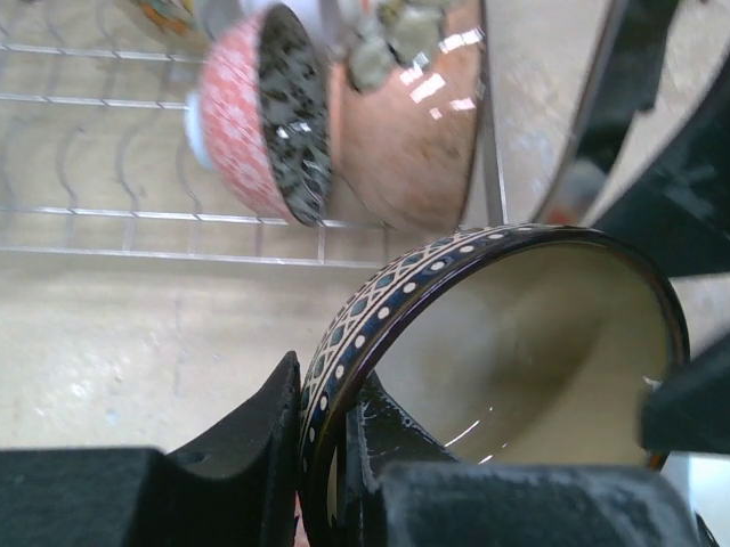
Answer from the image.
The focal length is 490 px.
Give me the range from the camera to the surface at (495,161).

~346 millimetres

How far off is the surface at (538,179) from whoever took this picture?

~366 millimetres

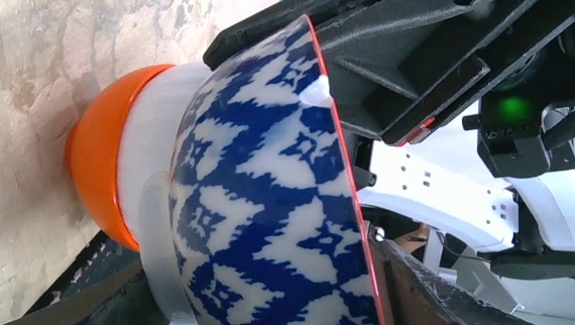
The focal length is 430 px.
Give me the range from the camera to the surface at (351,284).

~84 millimetres

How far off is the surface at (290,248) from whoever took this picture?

~86 millimetres

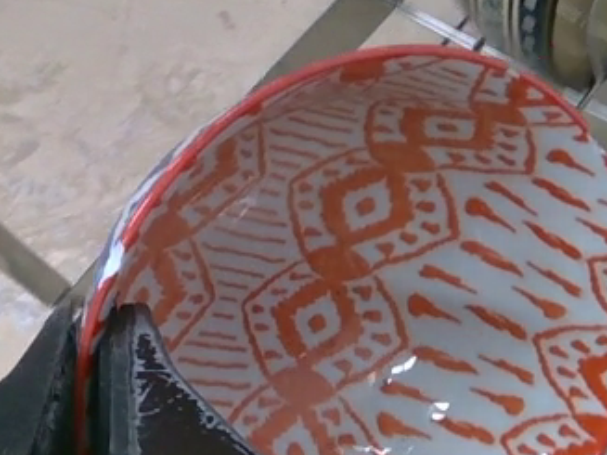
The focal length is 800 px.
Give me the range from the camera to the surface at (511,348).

~186 millimetres

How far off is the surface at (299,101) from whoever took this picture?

~164 millimetres

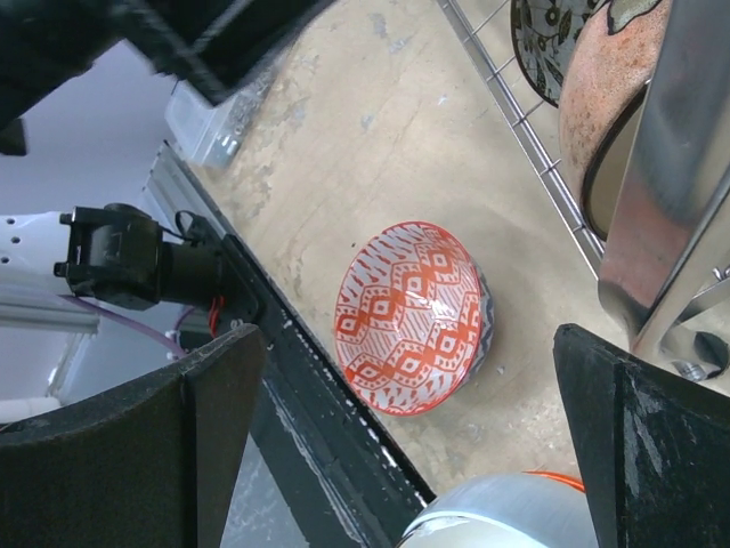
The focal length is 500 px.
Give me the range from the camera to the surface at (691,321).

~234 millimetres

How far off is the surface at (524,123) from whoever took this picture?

~325 millimetres

